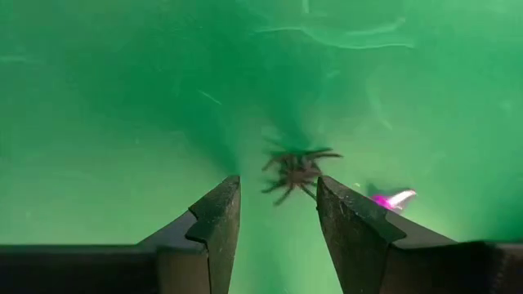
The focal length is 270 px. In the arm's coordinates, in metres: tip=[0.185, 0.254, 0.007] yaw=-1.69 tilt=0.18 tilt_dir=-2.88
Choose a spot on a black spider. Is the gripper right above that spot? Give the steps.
Black spider: pixel (295, 170)
Spot straight below the gripper: (285, 183)
Offset right in the image ≈ 0.004 m
Offset up in the image ≈ 0.007 m
Image right, in the arm's axes = (cos(yaw), sin(yaw)) = (cos(-1.69), sin(-1.69)) = (-0.119, -0.993)
Image up, in the arm's axes = (-sin(yaw), cos(yaw)) = (0.993, -0.119)
Move = offset right × image right + offset up × image up = 0.004 × (-0.119, -0.993) + 0.007 × (0.993, -0.119) = (0.006, -0.005) m
New position = tip + move = (0.185, 0.254) + (0.006, -0.005) = (0.191, 0.249) m
Distance to move = √(0.006² + (-0.005)²) = 0.008 m
Lined up (within 0.02 m)? 0.008 < 0.02, so yes
